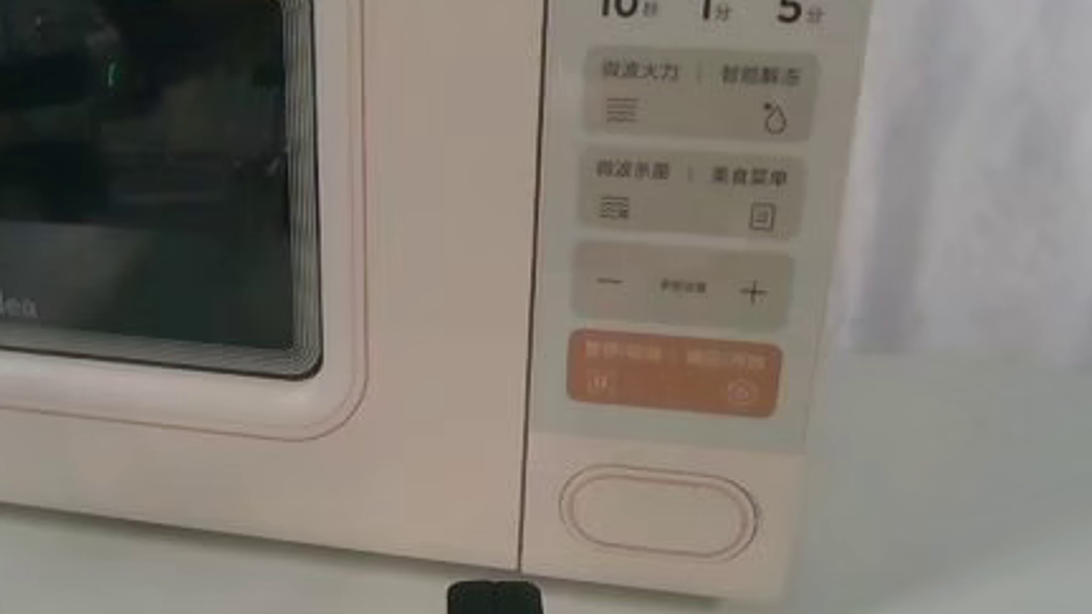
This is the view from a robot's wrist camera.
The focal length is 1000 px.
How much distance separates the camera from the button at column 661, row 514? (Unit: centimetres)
29.5 centimetres
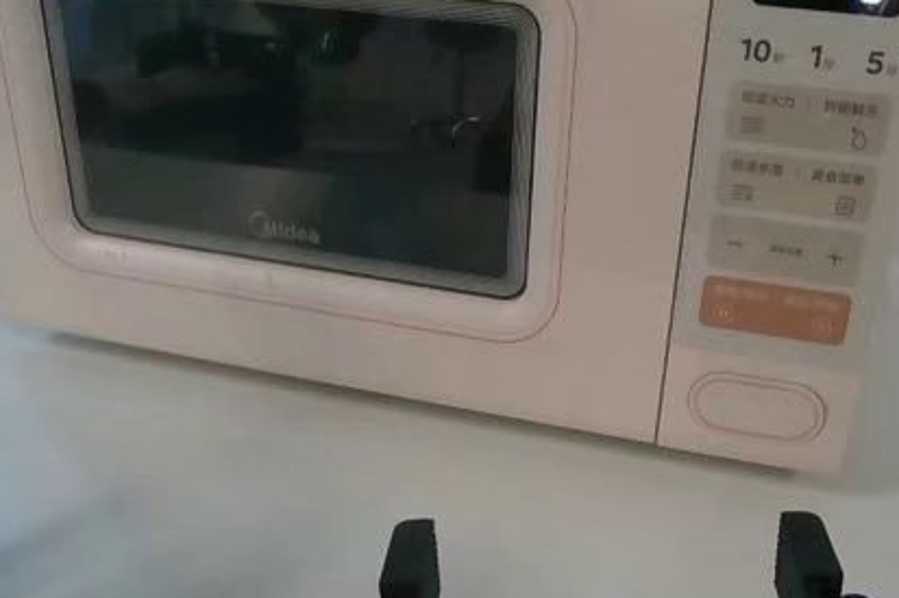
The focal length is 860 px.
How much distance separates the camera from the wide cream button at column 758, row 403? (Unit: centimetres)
36.0 centimetres
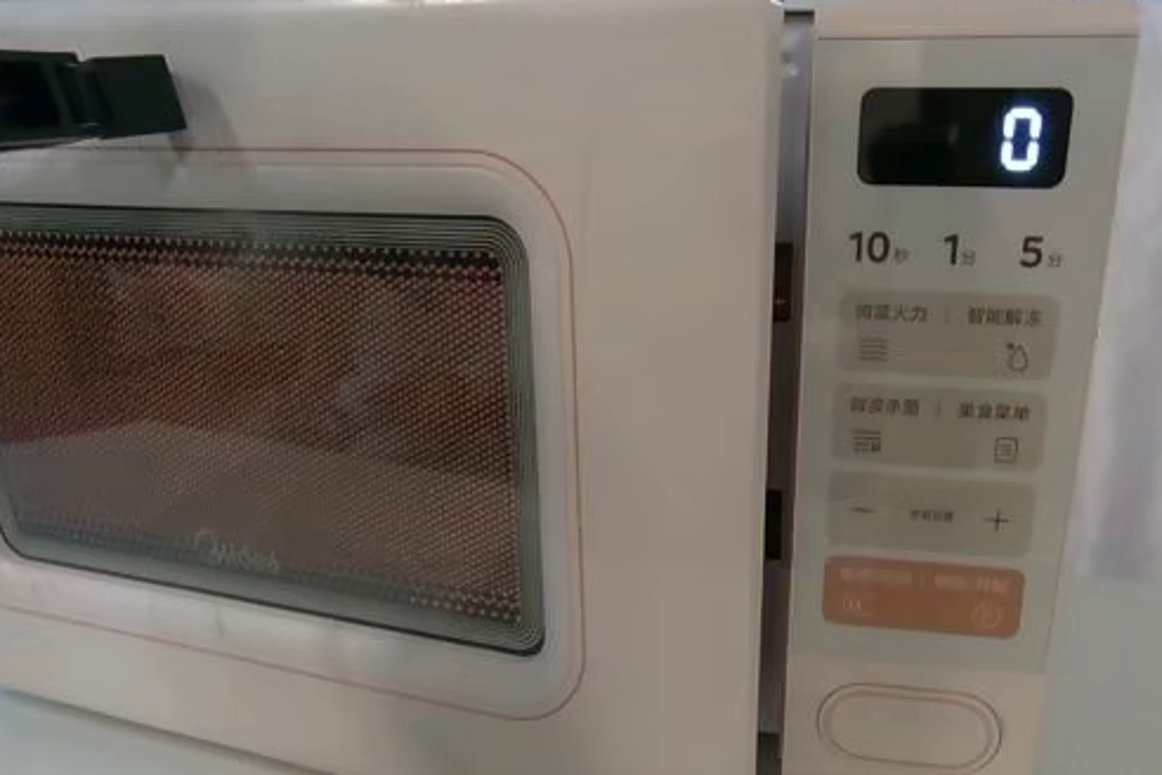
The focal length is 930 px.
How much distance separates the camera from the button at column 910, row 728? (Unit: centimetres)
29.5 centimetres
